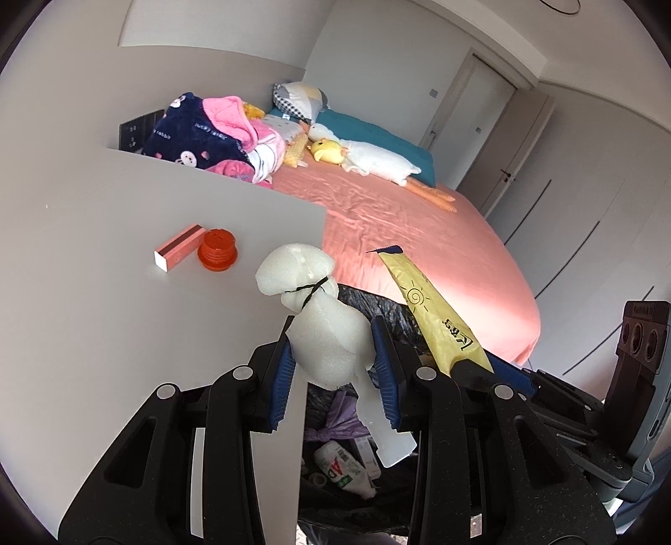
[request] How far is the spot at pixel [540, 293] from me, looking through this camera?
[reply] 170 cm
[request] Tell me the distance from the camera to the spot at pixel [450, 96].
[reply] 305 cm
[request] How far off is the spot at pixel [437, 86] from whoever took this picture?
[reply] 224 cm
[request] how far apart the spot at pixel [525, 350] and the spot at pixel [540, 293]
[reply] 83 cm
